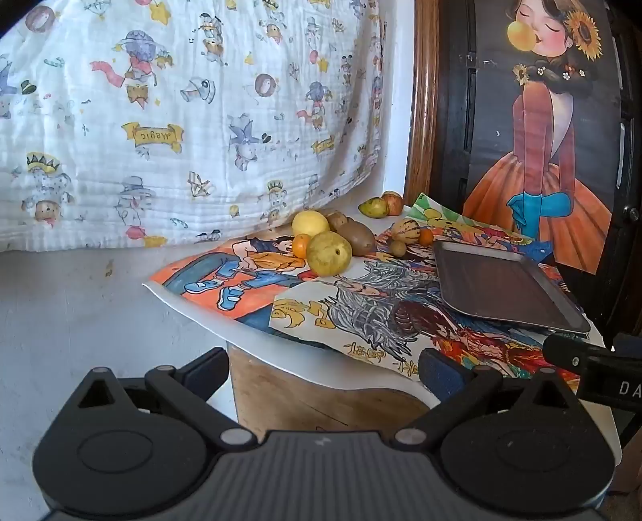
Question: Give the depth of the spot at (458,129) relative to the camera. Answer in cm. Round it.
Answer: around 86 cm

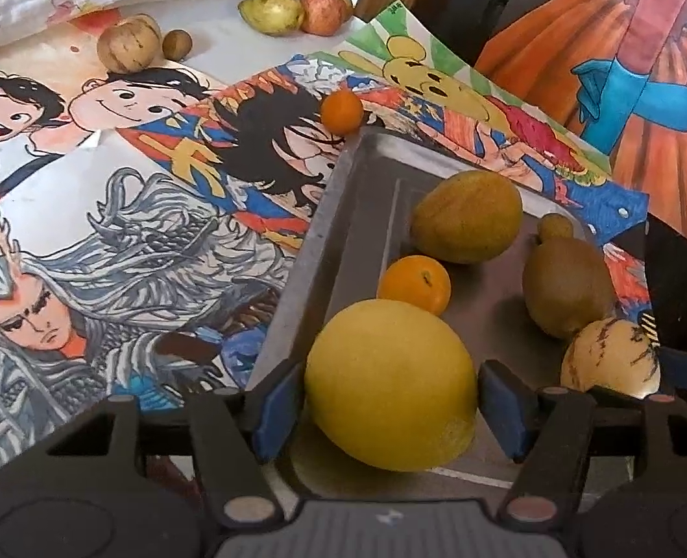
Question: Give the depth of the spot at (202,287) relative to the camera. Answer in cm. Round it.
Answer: around 20 cm

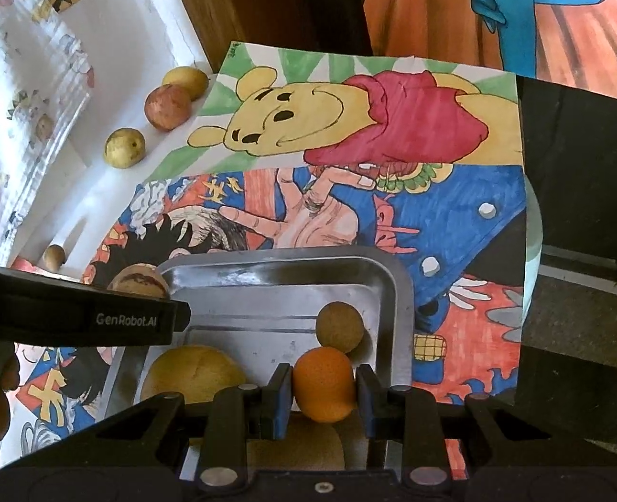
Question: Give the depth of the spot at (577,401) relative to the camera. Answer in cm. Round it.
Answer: around 59 cm

